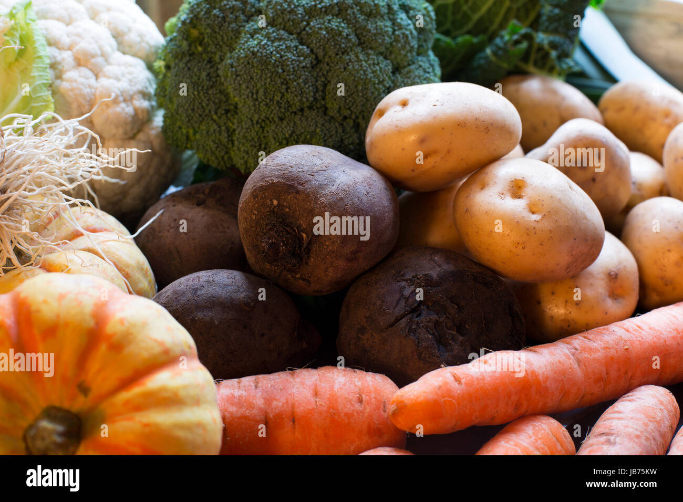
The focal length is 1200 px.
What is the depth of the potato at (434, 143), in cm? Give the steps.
Edge pixels: (365, 135), (521, 135)
True span ≈ 7.9 cm
Span in pixels = 521 - 365 = 156 px
Distance from the camera = focal length * true span / span in pixels = 1200 * 7.9 / 156 = 60.8 cm
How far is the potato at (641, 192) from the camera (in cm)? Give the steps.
Edge pixels: (647, 155), (618, 236)
True span ≈ 5.0 cm
Span in pixels = sqrt((647 - 618)^2 + (236 - 155)^2) = 86 px
Distance from the camera = focal length * true span / span in pixels = 1200 * 5.0 / 86 = 69.8 cm
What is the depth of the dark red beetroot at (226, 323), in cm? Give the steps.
Edge pixels: (202, 270), (280, 371)
True span ≈ 6.2 cm
Span in pixels = sqrt((280 - 202)^2 + (371 - 270)^2) = 128 px
Distance from the camera = focal length * true span / span in pixels = 1200 * 6.2 / 128 = 58.1 cm
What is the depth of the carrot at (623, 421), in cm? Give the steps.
Edge pixels: (576, 453), (674, 397)
True span ≈ 5.3 cm
Span in pixels = sqrt((674 - 576)^2 + (453 - 397)^2) = 113 px
Distance from the camera = focal length * true span / span in pixels = 1200 * 5.3 / 113 = 56.3 cm
